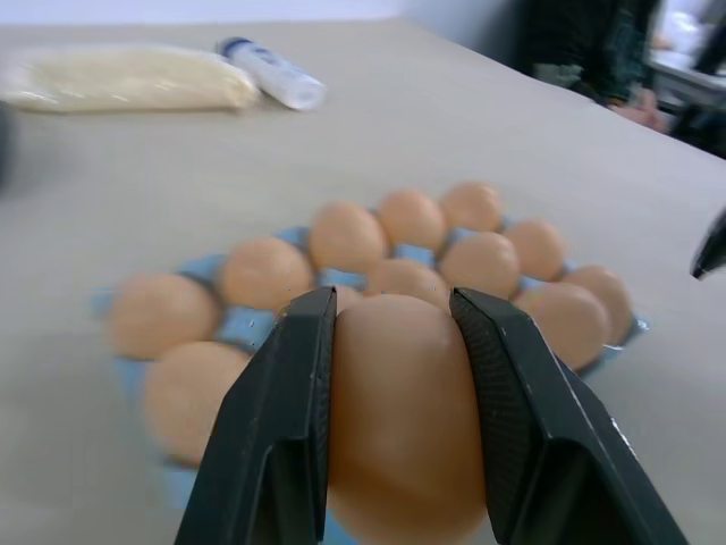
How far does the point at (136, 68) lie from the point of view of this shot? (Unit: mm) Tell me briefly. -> It's 366 millimetres away.
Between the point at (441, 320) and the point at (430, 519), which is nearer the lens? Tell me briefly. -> Going with the point at (430, 519).
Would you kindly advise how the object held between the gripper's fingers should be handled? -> Gently, without squeezing hard, as it may crack
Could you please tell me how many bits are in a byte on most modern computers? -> Eight bits
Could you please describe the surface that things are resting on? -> They are on a plain, light grey-beige tabletop.
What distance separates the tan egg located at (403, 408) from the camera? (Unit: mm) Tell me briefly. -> Around 74 millimetres.
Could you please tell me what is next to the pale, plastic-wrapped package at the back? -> A white cylinder with a blue end
